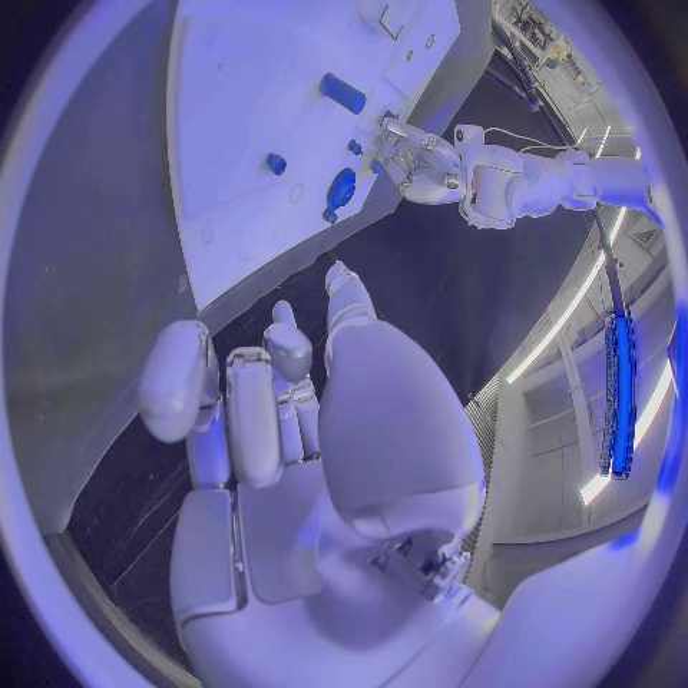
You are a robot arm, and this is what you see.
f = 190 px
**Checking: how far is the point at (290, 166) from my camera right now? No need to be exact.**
0.16 meters from the camera.

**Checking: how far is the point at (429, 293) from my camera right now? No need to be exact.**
0.96 meters from the camera.

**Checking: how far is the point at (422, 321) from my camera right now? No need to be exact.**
1.02 meters from the camera.

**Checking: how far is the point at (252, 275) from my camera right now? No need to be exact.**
0.26 meters from the camera.

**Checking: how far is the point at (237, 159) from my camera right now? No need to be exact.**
0.10 meters from the camera.

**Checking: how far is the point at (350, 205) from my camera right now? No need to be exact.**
0.37 meters from the camera.

